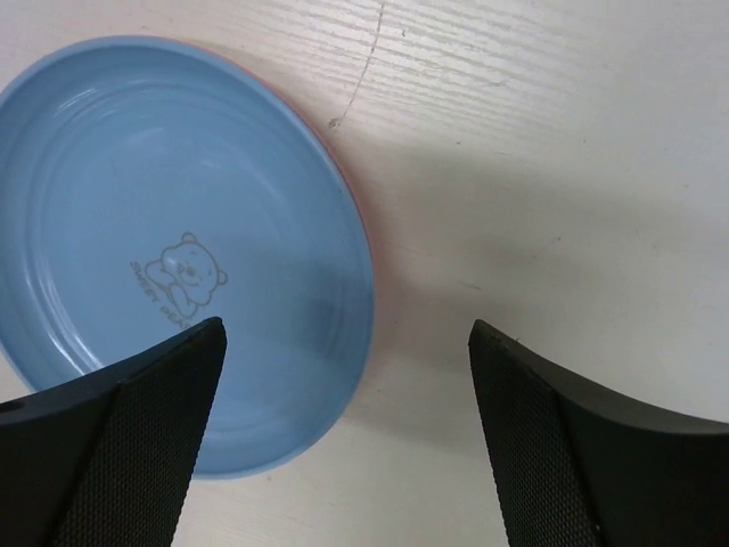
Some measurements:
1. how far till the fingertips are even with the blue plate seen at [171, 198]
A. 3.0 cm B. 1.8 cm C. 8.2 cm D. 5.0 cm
C
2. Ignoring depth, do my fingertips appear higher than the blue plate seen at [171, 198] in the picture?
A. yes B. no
B
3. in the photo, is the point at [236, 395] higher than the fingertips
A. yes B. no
B
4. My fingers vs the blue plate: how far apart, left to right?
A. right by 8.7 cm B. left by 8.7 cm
B
